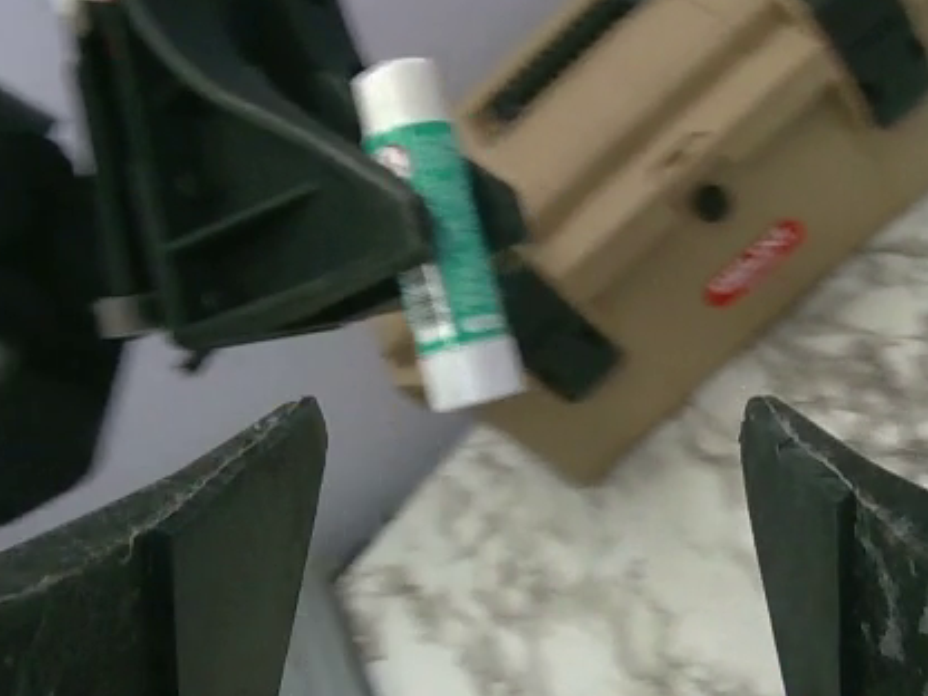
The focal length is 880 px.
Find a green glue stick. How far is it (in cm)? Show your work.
Pixel: (471, 364)
Edge pixels: (392, 61), (480, 404)
Apparent span = √((480 − 392)² + (404 − 61)²) = 354 px
Real span ≈ 7.5 cm
Depth = focal length × real span ÷ apparent span = 880 × 7.5 ÷ 354 = 18.6 cm
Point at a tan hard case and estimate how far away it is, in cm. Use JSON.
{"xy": [719, 123], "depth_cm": 50.2}
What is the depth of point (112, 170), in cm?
22.2
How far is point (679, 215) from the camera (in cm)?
53.8
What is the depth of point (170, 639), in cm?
9.1
